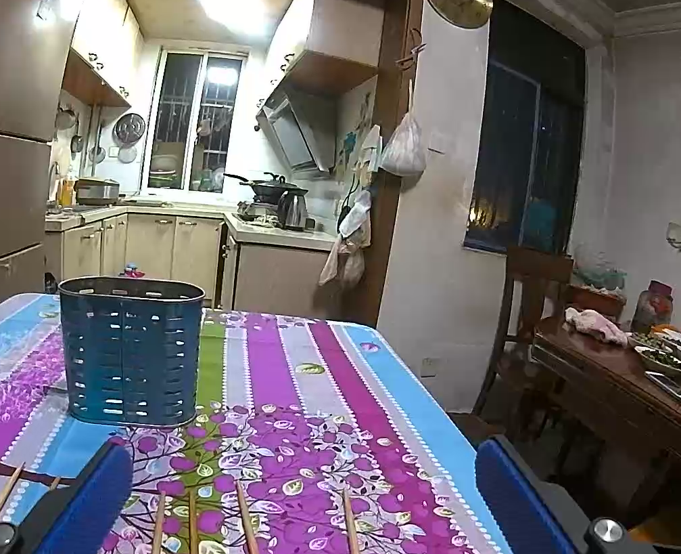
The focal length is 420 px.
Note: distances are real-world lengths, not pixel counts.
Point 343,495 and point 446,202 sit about 1.5 m from each other.
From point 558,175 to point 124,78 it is 3.0 m.
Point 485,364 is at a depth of 2.0 m.
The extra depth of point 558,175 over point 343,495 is 1.7 m.
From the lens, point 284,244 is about 1.8 m away.
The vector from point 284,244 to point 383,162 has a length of 0.6 m.
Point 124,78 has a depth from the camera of 2.6 m.
